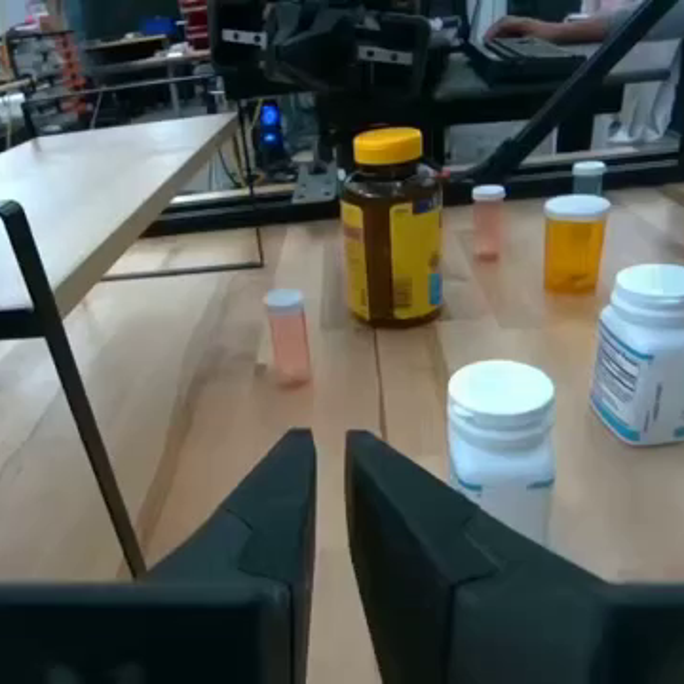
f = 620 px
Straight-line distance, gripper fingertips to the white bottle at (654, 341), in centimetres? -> roughly 26.1 cm
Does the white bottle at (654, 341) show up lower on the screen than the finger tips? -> no
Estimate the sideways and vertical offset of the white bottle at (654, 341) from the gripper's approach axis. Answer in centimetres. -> right 17.6 cm and down 4.4 cm
